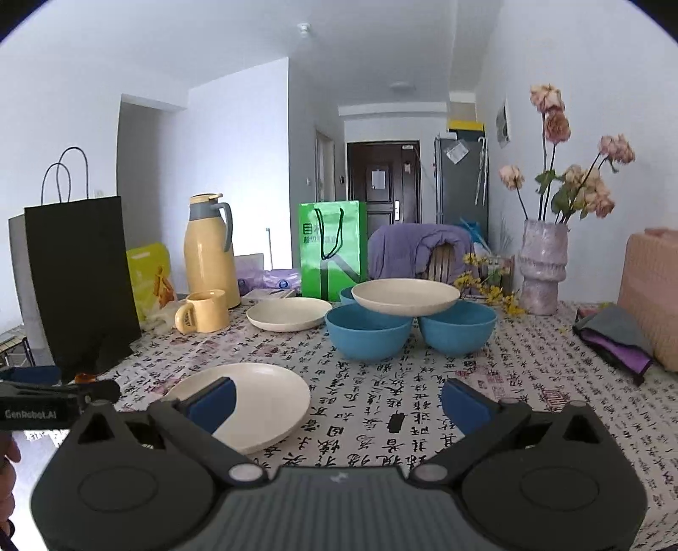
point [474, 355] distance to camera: 20.3 in
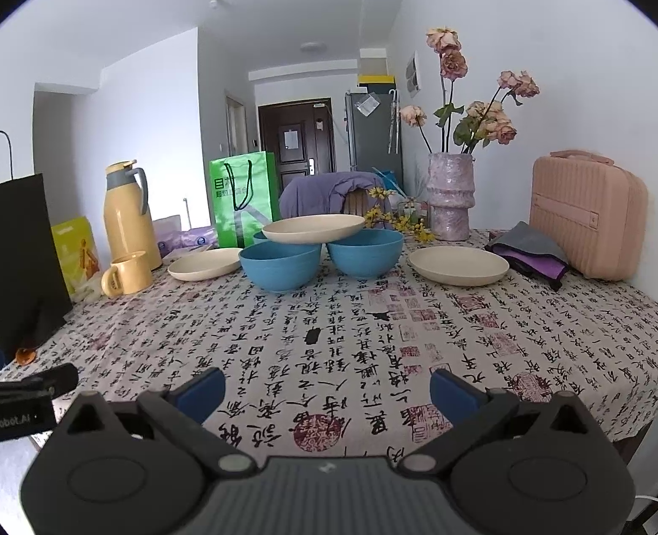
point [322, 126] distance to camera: 187.9 in
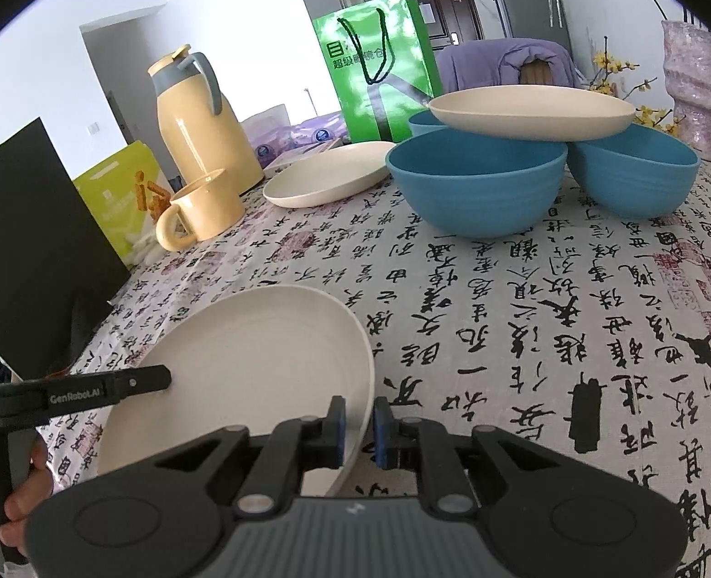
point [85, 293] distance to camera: 14.8 in
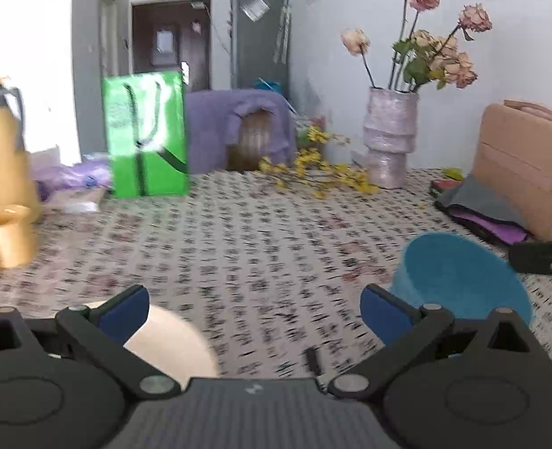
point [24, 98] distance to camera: 85.6 in
